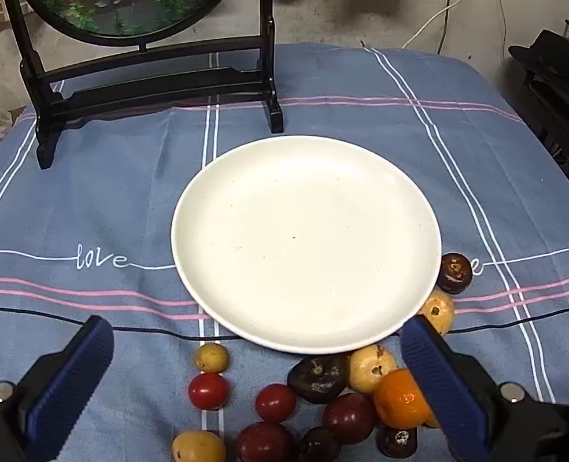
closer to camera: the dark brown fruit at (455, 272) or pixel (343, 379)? pixel (343, 379)
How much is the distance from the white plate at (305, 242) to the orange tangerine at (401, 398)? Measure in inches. 7.1
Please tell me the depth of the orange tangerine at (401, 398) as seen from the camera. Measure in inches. 8.3
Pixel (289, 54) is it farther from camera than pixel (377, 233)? Yes.
